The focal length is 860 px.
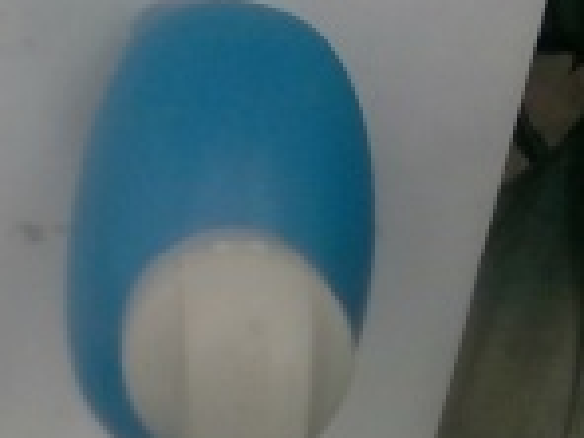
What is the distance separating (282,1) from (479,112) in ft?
0.259

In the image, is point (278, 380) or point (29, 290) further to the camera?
point (29, 290)

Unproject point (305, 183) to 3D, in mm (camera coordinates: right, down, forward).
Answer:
(1, -6, 141)

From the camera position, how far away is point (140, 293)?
12.5cm

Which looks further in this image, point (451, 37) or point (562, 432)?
point (562, 432)

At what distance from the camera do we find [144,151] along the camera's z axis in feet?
0.463

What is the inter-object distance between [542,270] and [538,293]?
0.013 meters

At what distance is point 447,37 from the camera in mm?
309

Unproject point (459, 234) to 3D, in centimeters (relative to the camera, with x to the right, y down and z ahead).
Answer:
(5.8, 0.6, 32.7)

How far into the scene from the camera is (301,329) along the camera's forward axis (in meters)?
0.118

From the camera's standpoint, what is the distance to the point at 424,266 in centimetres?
32.8

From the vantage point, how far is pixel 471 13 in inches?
12.17

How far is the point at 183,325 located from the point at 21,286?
201 mm

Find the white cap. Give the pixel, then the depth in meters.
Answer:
(234, 368), 0.115 meters

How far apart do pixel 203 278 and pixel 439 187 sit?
0.212 metres

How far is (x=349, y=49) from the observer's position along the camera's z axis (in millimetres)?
304

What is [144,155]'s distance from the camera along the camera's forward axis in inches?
5.53

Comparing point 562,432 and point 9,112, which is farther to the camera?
point 562,432
